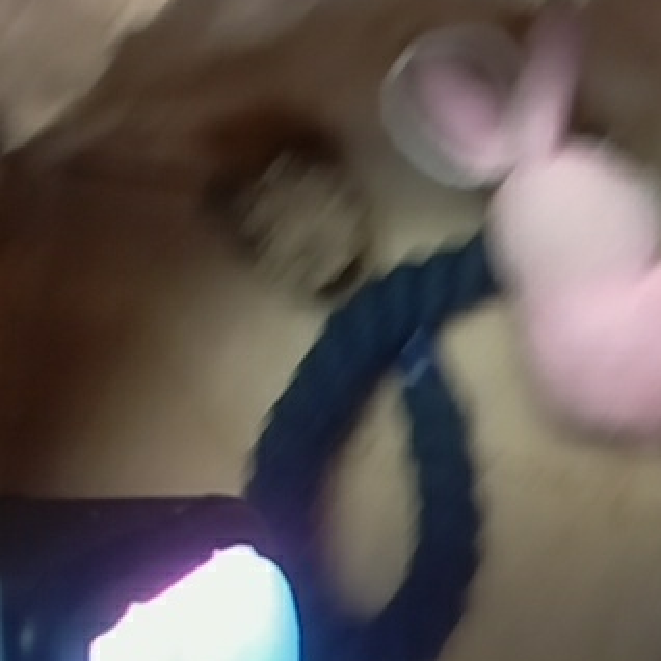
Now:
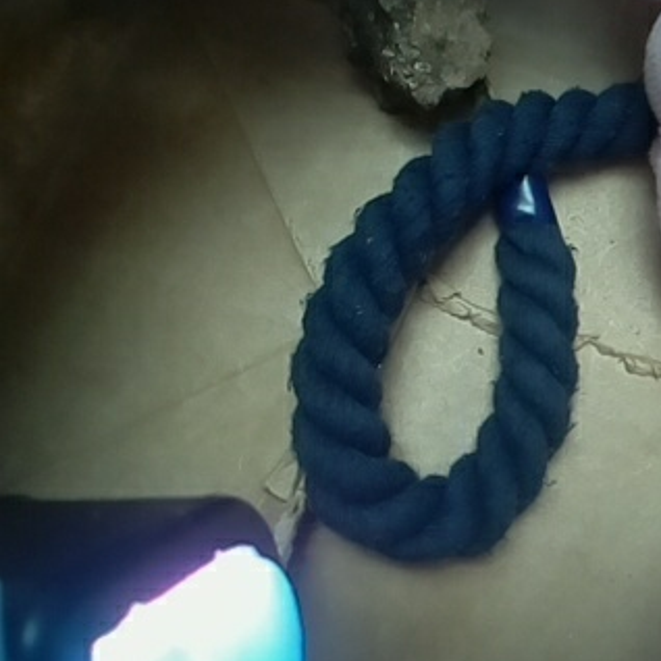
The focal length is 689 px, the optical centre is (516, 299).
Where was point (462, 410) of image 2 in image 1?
[398, 540]
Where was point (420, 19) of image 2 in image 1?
[289, 229]
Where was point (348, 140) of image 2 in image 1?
[256, 316]
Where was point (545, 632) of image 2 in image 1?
out of view
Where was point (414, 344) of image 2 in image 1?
[348, 489]
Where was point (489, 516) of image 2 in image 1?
[430, 638]
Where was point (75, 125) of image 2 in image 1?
[15, 347]
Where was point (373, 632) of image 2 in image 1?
out of view
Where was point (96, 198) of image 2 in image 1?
[49, 408]
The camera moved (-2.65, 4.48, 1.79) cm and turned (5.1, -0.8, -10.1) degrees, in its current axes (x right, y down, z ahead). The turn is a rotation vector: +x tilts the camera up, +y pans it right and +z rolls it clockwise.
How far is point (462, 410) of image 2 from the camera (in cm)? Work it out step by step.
Match in image 1: (398, 540)
Lens distortion: small
With the camera's turn undone = (398, 540) rotated by (-5.1, 0.8, 10.1) degrees = (357, 585)
Parallax in y = 585 − 410 = 175 px
Pixels from centre = 585 − 299 = 286 px
Depth = (focal length × move down − pixels from centre × move ahead) ÷ parallax = (689 × 4.48 − 286 × 1.79) ÷ 175 = (3086.72 − 511.94) ÷ 175 = 2574.78 ÷ 175 = 14.7 cm
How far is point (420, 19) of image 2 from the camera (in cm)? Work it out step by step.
Match in image 1: (289, 229)
Lens distortion: small
With the camera's turn undone = (289, 229) rotated by (-5.1, 0.8, 10.1) degrees = (311, 253)
Parallax in y = 253 − 19 = 234 px
Pixels from centre = 253 − 299 = -46 px
Depth = (focal length × move down − pixels from centre × move ahead) ÷ parallax = (689 × 4.48 − (-46) × 1.79) ÷ 234 = (3086.72 − (-82.34)) ÷ 234 = 3169.06 ÷ 234 = 13.5 cm
